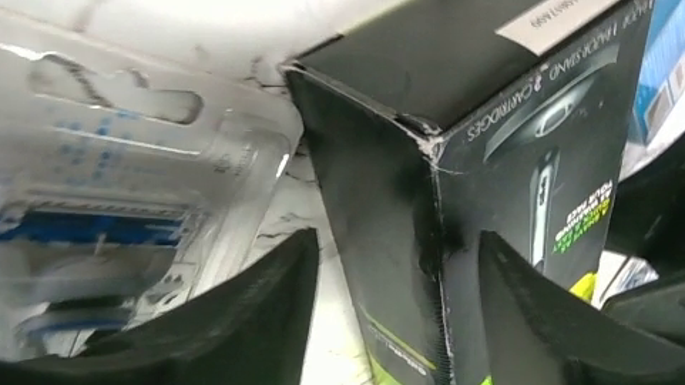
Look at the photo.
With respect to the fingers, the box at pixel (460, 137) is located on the right.
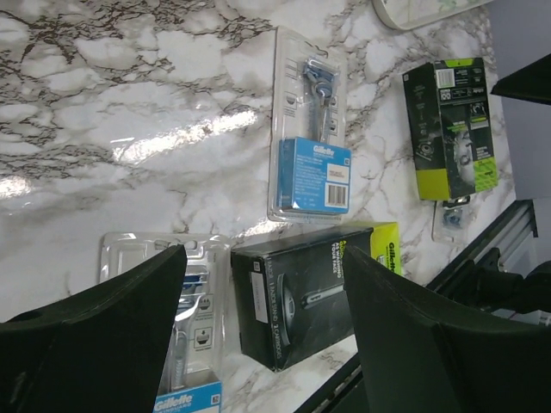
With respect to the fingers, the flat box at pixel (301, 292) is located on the right.
